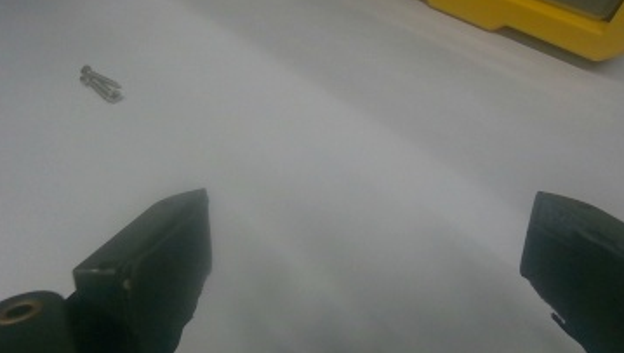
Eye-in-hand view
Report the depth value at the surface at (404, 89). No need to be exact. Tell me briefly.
Depth: 22 cm.
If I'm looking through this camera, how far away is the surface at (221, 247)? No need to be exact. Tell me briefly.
16 cm or so.
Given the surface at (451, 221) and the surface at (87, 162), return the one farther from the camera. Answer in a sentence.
It would be the surface at (87, 162).
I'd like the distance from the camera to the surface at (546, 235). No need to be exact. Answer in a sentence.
The camera is 8 cm from the surface at (546, 235).
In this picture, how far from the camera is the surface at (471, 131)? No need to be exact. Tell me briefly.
20 cm from the camera.
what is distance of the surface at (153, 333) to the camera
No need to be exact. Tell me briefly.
Around 7 cm.
